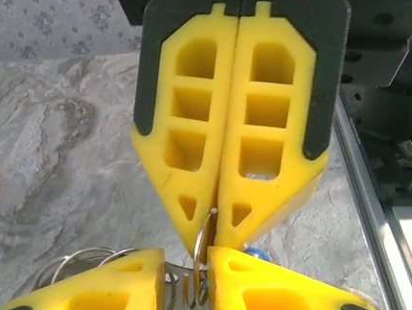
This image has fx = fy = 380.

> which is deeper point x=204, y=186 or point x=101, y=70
point x=101, y=70
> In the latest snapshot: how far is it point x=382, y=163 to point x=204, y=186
32.2 centimetres
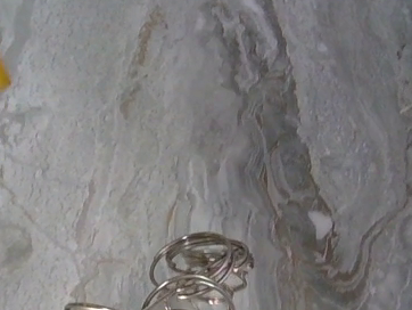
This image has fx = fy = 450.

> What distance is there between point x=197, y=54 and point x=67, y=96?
11.8 centimetres
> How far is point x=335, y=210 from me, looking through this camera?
34.3 centimetres
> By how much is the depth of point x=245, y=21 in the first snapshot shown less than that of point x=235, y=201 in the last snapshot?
22.8 centimetres
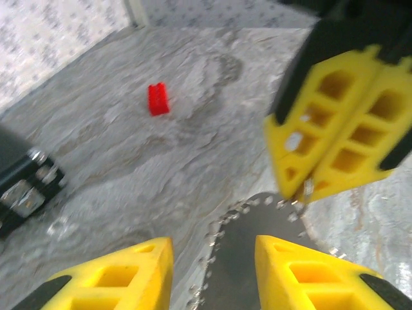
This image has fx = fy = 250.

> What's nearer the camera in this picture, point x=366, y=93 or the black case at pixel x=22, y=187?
point x=366, y=93
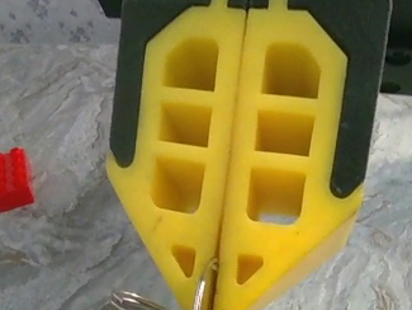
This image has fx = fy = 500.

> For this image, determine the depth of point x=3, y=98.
59.7 centimetres
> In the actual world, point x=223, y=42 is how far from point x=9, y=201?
37.2 centimetres
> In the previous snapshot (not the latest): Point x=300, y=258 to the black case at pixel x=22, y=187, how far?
31.6 centimetres
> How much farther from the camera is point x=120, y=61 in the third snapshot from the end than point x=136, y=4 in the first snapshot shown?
23.2 centimetres
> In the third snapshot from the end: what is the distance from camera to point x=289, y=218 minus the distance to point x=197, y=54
-5.8 centimetres
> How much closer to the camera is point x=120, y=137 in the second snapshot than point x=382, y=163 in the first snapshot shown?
5.0 centimetres
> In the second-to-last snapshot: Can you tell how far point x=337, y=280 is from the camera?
6.4 centimetres
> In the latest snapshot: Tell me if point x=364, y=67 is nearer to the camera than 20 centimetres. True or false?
true
